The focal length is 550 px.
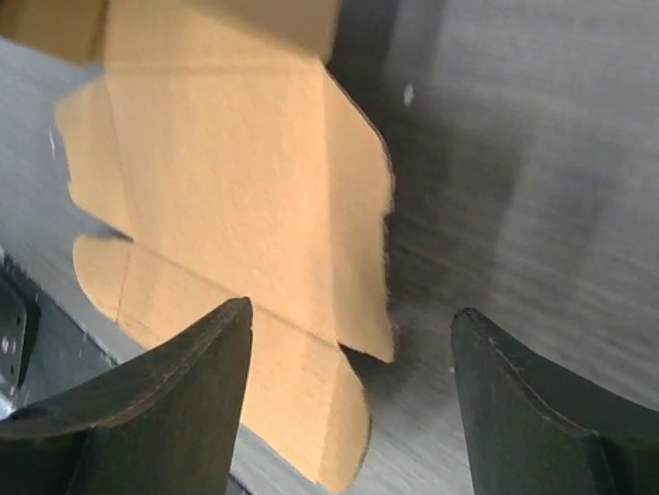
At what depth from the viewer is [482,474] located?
0.359 feet

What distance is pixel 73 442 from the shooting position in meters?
0.059

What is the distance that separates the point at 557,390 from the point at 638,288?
80 millimetres

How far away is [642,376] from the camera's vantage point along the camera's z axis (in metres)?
0.147

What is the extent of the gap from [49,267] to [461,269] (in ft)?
1.017

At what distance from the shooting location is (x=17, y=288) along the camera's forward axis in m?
0.409

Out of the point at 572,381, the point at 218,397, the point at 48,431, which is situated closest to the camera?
the point at 48,431

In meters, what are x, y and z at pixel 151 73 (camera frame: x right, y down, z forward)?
(-0.077, -0.075, 0.243)

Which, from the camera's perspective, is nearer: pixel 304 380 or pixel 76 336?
pixel 304 380

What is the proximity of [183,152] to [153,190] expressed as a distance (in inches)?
1.45

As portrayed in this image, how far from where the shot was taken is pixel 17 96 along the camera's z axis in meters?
0.408

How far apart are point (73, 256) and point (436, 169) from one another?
259mm

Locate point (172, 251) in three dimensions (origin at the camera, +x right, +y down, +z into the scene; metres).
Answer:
(-0.074, 0.002, 0.265)

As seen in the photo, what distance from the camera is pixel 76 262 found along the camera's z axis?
34.6 centimetres

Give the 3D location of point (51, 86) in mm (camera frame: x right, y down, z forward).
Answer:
(-184, -107, 373)

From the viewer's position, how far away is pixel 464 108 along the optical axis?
0.589ft

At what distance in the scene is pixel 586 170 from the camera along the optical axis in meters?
0.155

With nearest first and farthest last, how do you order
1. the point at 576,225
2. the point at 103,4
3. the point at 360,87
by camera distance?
the point at 576,225
the point at 360,87
the point at 103,4

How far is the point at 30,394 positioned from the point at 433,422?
1.101 ft

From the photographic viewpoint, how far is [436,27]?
185 mm

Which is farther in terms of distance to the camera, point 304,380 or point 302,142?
point 304,380

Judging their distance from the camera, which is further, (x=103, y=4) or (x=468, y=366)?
(x=103, y=4)

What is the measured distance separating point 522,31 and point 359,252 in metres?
0.085
